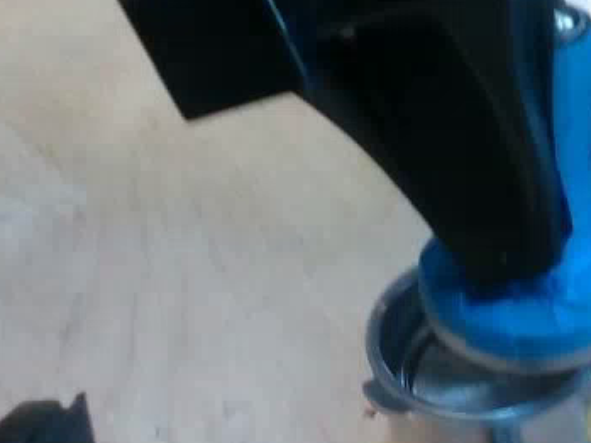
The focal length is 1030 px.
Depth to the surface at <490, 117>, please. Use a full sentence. The surface at <490, 117> has a depth from the camera of 18.1 cm.
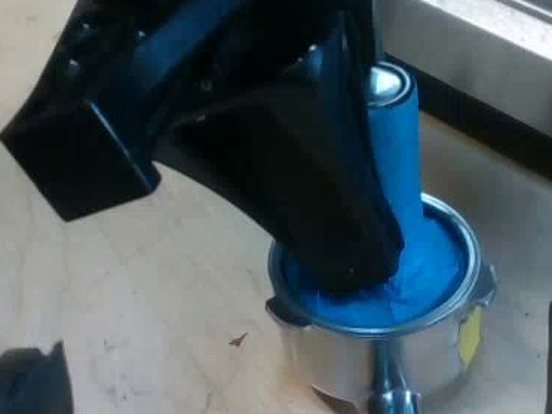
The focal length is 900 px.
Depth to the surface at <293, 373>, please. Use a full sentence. The surface at <293, 373> has a depth from the camera of 27.5 cm.
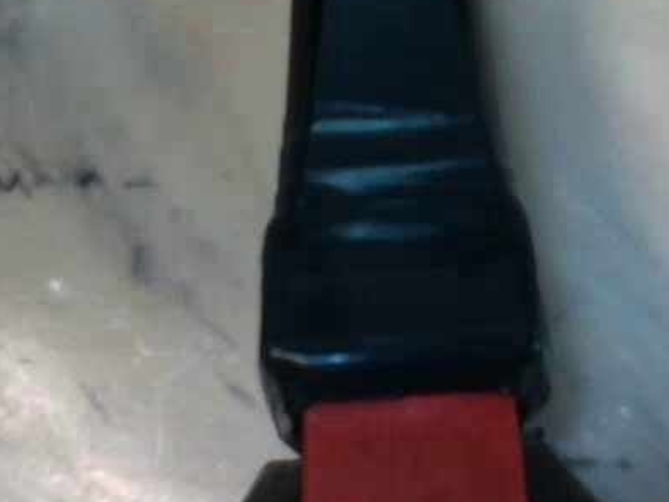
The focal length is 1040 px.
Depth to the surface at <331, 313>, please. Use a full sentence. The surface at <331, 313> has a depth from the camera of 9.4 cm.
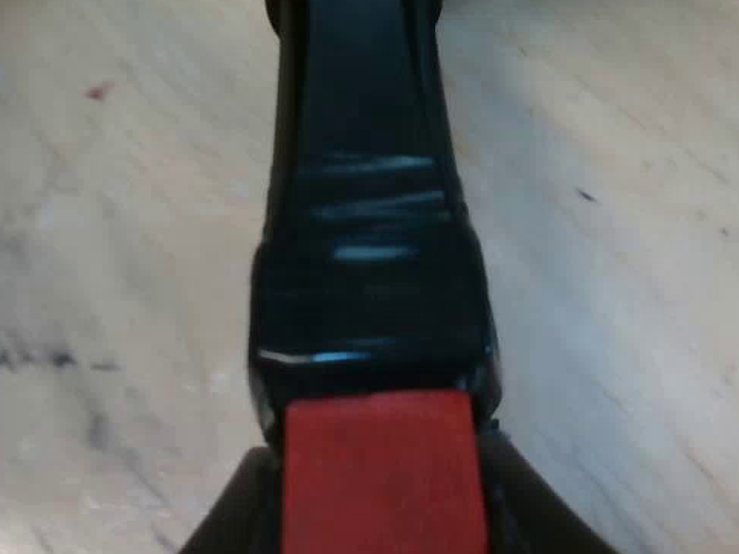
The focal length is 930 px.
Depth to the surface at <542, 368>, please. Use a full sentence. The surface at <542, 368> has a depth from the camera of 17.2 cm.
